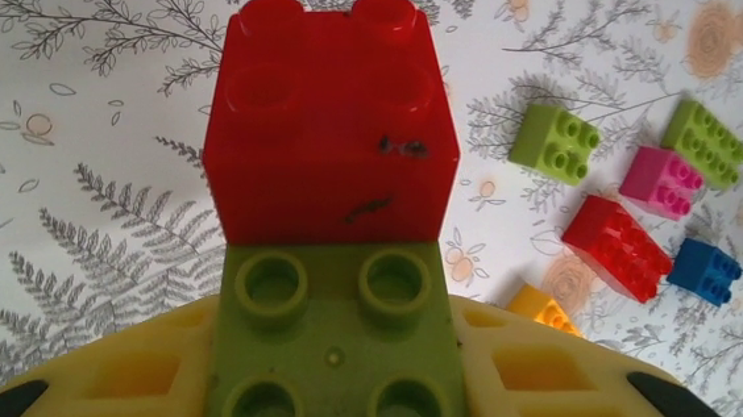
- Suppose we store range-from-camera for the blue brick at (706,271) and the green brick at (337,353). Which gets the maximum of the two ranges, the green brick at (337,353) or the blue brick at (706,271)?
- The blue brick.
- If my eyes are on the orange-yellow brick at (530,303) and I'm where the camera is, should I glance right or left to spot the green brick at (337,353)?
- Left.
- Which half of the frame is the worse place to drop a tool that must not touch the blue brick at (706,271), left or right?
- Right.
- Moving straight at a fixed speed, which of the blue brick at (706,271) or the green brick at (337,353) would take the camera fewer seconds to touch?
- The green brick.
- If this photo were mirrored horizontally, on which side of the blue brick at (706,271) would the gripper appear, left or right?
- Right.
- Suppose two copies of the orange-yellow brick at (530,303) slid sideways at the same speed in opposite directions. Which way, left or right, is the one that exits the photo first going?
- Right.
